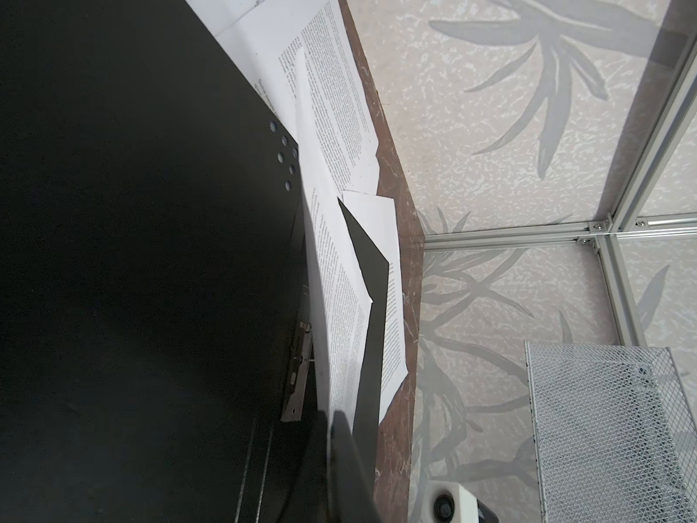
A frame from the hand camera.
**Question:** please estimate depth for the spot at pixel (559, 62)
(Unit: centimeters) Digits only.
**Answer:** 43.0

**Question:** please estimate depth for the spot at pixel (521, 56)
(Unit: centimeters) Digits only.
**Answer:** 42.9

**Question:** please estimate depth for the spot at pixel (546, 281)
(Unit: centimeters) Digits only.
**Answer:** 67.0

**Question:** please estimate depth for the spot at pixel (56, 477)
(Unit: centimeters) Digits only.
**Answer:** 10.1

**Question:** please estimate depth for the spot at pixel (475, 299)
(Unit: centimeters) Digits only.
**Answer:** 70.7

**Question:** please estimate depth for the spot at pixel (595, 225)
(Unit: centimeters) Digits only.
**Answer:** 65.6

